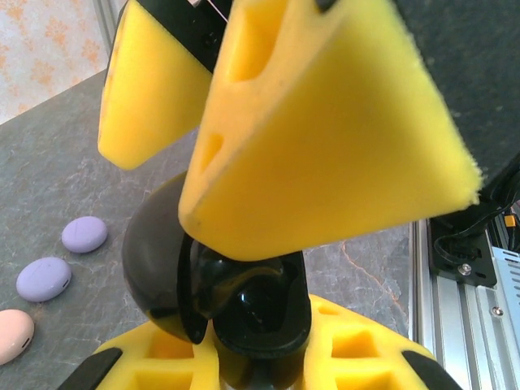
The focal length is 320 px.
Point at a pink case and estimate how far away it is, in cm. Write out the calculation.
Location: (17, 325)
Edges: (17, 309), (17, 356)
Size in pixels = 356 - 309 = 47 px
True size ~ 4.1 cm
Depth = focal length * true size / size in pixels = 320 * 4.1 / 47 = 27.9 cm
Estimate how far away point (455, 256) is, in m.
0.382
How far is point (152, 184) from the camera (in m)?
0.467
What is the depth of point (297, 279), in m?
0.069
